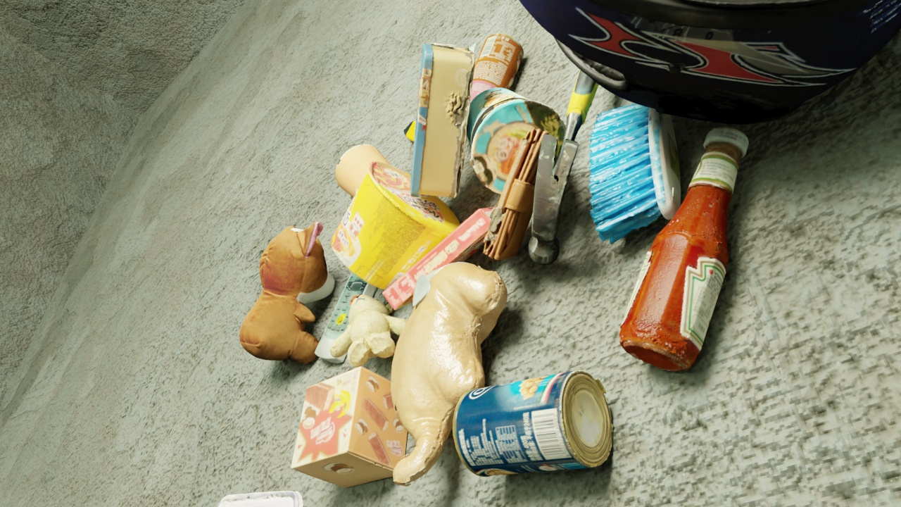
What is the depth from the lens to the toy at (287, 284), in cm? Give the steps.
Edge pixels: (315, 221), (277, 360)
Actual span across the view: about 20.3 cm
Span in pixels = sqrt((315 - 277)^2 + (360 - 221)^2) = 144 px
Focal length: about 650 px
Distance from the camera = focal length * actual span / span in pixels = 650 * 20.3 / 144 = 91.6 cm
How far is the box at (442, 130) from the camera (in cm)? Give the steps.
Edge pixels: (449, 45), (433, 196)
Actual span across the view: about 17.7 cm
Span in pixels = sqrt((449 - 433)^2 + (196 - 45)^2) = 152 px
Distance from the camera = focal length * actual span / span in pixels = 650 * 17.7 / 152 = 75.7 cm
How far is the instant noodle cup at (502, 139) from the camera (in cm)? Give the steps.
Edge pixels: (500, 87), (500, 193)
Actual span across the view: about 12.3 cm
Span in pixels = 193 - 87 = 106 px
Distance from the camera = focal length * actual span / span in pixels = 650 * 12.3 / 106 = 75.4 cm
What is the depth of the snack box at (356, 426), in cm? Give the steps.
Edge pixels: (353, 368), (353, 486)
Actual span across the view: about 12.7 cm
Span in pixels = 486 - 368 = 118 px
Distance from the camera = focal length * actual span / span in pixels = 650 * 12.7 / 118 = 70.0 cm
